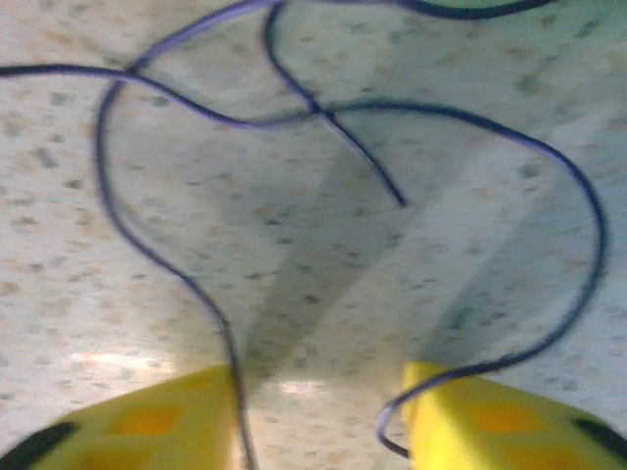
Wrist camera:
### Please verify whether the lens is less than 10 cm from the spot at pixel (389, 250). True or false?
true

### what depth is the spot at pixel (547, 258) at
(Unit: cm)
The camera is 8.5 cm from the spot at pixel (547, 258).

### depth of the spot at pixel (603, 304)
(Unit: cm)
The spot at pixel (603, 304) sits about 8.8 cm away.

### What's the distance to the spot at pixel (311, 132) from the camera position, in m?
Maybe 0.079 m.

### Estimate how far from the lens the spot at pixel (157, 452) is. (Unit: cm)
Roughly 5.6 cm.

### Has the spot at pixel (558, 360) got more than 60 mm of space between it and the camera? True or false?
true

